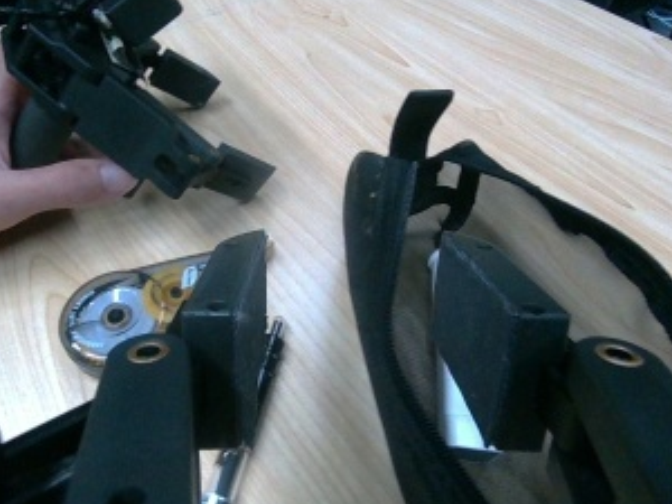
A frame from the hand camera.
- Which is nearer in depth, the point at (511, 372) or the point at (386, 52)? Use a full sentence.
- Looking at the point at (511, 372) and the point at (386, 52), the camera sits closer to the point at (511, 372).
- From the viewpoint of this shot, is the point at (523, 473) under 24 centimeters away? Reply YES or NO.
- YES
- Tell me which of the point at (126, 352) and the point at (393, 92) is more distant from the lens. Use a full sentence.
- Of the point at (126, 352) and the point at (393, 92), the one sitting further away is the point at (393, 92).
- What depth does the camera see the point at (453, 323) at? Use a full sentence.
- The camera's distance to the point at (453, 323) comes out to 9.7 centimeters.
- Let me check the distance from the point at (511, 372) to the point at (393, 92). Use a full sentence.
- The vector from the point at (511, 372) to the point at (393, 92) has a length of 29.3 centimeters.
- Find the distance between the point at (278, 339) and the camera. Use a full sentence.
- In this image, the depth of the point at (278, 339) is roughly 21.2 centimeters.
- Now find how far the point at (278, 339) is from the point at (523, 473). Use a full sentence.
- A straight line from the point at (523, 473) to the point at (278, 339) would be 10.7 centimeters long.
